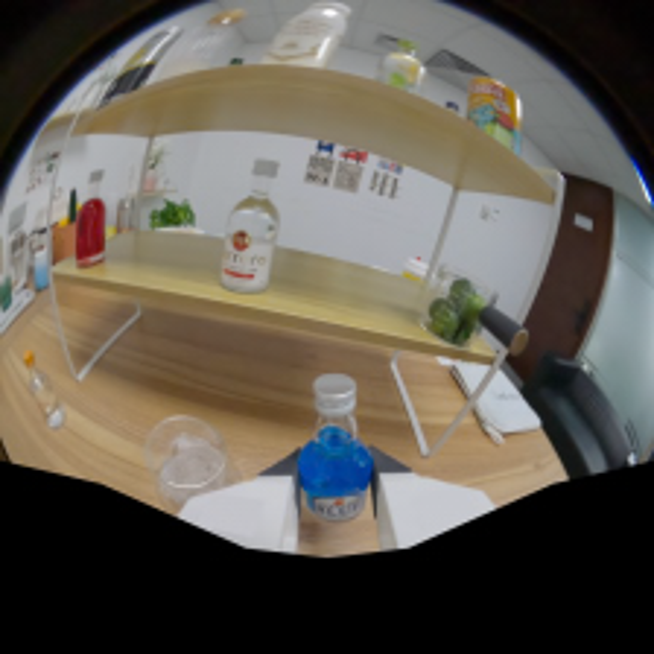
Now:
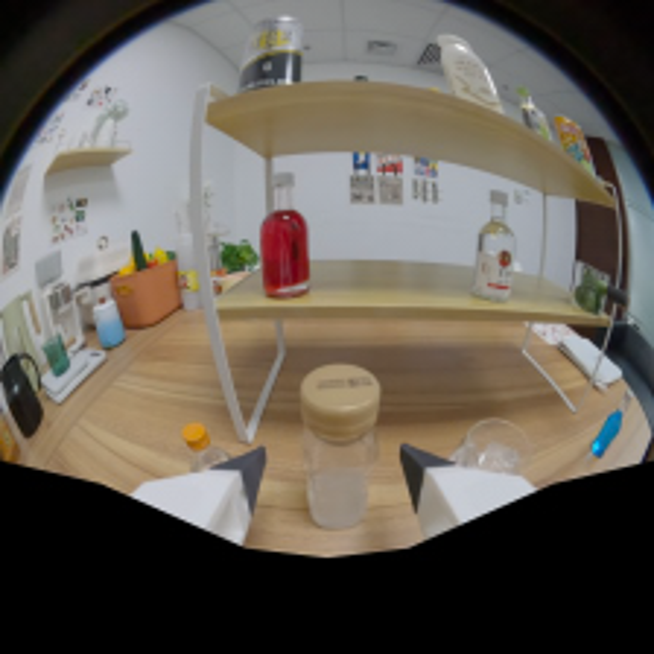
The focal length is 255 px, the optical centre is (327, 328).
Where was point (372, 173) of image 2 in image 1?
[334, 157]
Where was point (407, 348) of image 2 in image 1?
[249, 330]
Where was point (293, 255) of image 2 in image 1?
[87, 234]
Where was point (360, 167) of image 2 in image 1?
[324, 149]
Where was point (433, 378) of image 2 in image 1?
[251, 365]
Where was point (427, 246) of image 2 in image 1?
[371, 239]
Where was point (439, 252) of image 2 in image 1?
[382, 247]
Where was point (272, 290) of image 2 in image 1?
[76, 260]
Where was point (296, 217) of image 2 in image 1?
[94, 204]
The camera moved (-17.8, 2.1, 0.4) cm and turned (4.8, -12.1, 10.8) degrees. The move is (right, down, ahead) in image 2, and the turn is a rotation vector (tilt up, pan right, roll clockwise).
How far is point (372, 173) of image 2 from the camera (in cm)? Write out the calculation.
Same point in image 1: (334, 157)
Lens distortion: too large to triangulate
Depth ~ 167.3 cm
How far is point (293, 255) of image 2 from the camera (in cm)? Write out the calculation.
Same point in image 1: (87, 234)
Lens distortion: too large to triangulate
Depth ~ 18.6 cm
